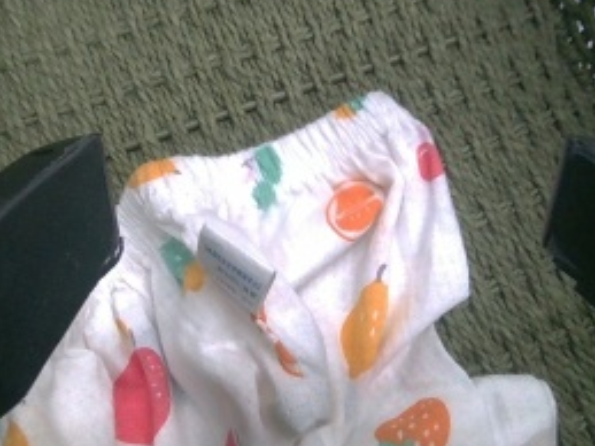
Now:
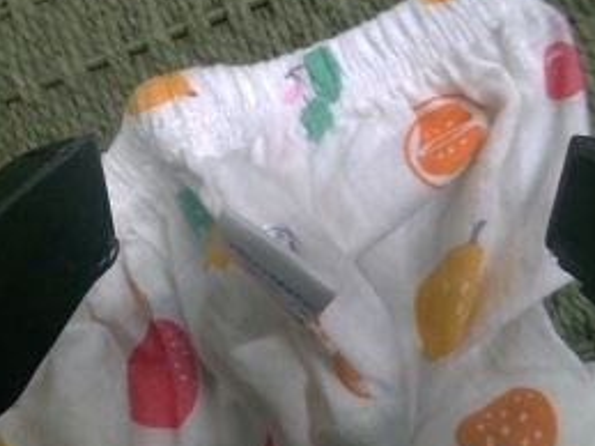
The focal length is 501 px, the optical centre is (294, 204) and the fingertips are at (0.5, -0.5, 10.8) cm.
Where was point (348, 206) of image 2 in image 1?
[287, 253]
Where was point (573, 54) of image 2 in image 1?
[435, 150]
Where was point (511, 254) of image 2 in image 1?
[408, 290]
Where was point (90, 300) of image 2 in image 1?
[86, 332]
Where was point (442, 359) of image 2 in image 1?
[362, 375]
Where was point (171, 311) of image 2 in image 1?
[150, 341]
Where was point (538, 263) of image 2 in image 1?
[426, 295]
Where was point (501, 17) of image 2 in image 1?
[386, 126]
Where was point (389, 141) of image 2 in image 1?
[315, 209]
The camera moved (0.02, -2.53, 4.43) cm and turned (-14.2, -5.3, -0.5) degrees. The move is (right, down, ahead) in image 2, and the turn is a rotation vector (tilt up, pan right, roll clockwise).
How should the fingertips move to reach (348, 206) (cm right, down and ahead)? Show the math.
In image 1: (287, 253)
Lens distortion: small
Without the rotation = (287, 253) rotated by (14.2, 5.3, 0.5) degrees = (334, 128)
Parallax in y = 128 - 206 = -78 px
Pixels from centre = 128 - 204 = -76 px
Depth = (focal length * move down - pixels from centre * move ahead) / parallax = (501 * (-2.53) - (-76) * 4.43) / (-78) = (-1267.53 - (-336.68)) / (-78) = -930.85 / (-78) = 11.9 cm
Right of the camera = (x - centre x) * depth / focal length = (348 - 294) * 11.9 / 501 = 1.3 cm
Down from the camera = (y - centre y) * depth / focal length = (206 - 204) * 11.9 / 501 = 0.0 cm
From the fingertips = (right, down, depth) - fingertips = (1.3, 0.0, 11.9) - (0.5, -0.5, 10.8) = (0.8, 0.5, 1.1) cm
If I closed now, would that point be between the fingertips? maybe
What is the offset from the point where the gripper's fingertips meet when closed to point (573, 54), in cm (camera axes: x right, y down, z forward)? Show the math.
In image 1: (435, 150)
Lens distortion: small
Without the rotation = (435, 150) rotated by (14.2, 5.3, 0.5) degrees = (498, 16)
Parallax in x = 498 - 573 = -75 px
Pixels from centre = 498 - 294 = 204 px
Depth = (focal length * move right - pixels from centre * move ahead) / parallax = (501 * 0.02 - 204 * 4.43) / (-75) = (10.02 - 903.72) / (-75) = -893.7 / (-75) = 11.9 cm
Right of the camera = (x - centre x) * depth / focal length = (573 - 294) * 11.9 / 501 = 6.6 cm
Down from the camera = (y - centre y) * depth / focal length = (54 - 204) * 11.9 / 501 = -3.6 cm
From the fingertips = (right, down, depth) - fingertips = (6.6, -3.6, 11.9) - (0.5, -0.5, 10.8) = (6.1, -3.1, 1.1) cm
If I closed now, would that point be between the fingertips? no
